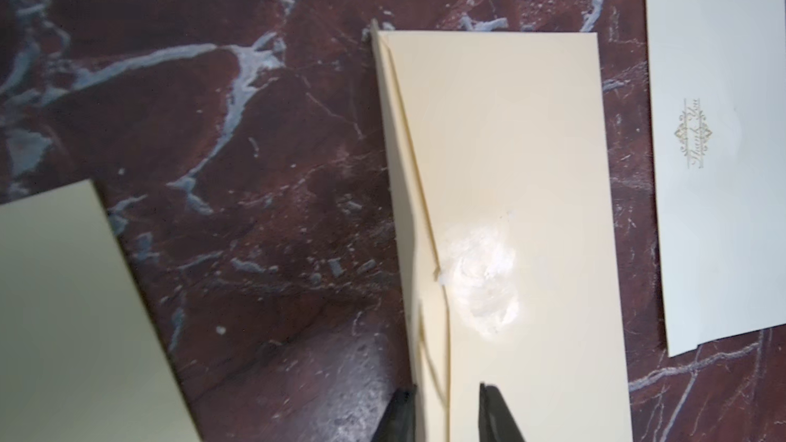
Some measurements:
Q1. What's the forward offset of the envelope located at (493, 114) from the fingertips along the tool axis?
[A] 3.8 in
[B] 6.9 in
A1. [A] 3.8 in

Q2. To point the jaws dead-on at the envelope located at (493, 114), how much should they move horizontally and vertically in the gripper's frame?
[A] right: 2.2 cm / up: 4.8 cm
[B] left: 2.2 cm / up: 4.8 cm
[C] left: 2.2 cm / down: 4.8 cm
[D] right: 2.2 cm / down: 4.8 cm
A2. [A] right: 2.2 cm / up: 4.8 cm

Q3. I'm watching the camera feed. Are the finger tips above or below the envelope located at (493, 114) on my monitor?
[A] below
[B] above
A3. [A] below

